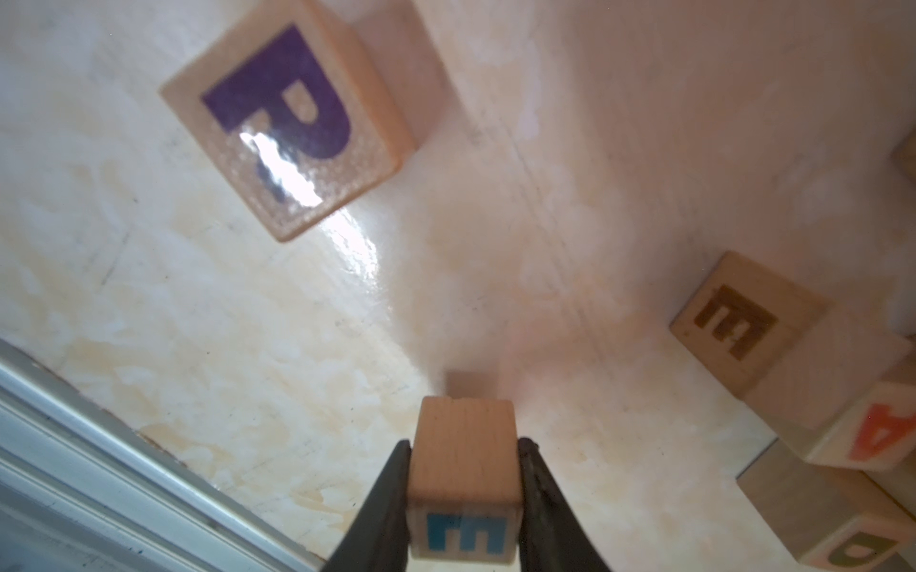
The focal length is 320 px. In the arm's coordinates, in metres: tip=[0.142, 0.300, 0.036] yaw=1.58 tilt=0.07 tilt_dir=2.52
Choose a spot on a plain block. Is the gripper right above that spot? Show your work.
Plain block: at (796, 356)
Going straight down, the gripper lands at: (461, 460)
Error right in the image ≈ 0.080 m
Error up in the image ≈ 0.037 m
Image right, in the arm's axes = (cos(yaw), sin(yaw)) = (cos(1.58), sin(1.58)) = (-0.009, 1.000)
Image up, in the arm's axes = (-sin(yaw), cos(yaw)) = (-1.000, -0.009)
Move = error right * image right + error up * image up = 0.080 * (-0.009, 1.000) + 0.037 * (-1.000, -0.009) = (-0.038, 0.080) m
Goal = tip + move = (0.142, 0.300) + (-0.038, 0.080) = (0.104, 0.380) m
Distance to move = sqrt((-0.038)^2 + 0.080^2) = 0.089 m
Lined up (within 0.02 m)? 0.089 >= 0.02, so no
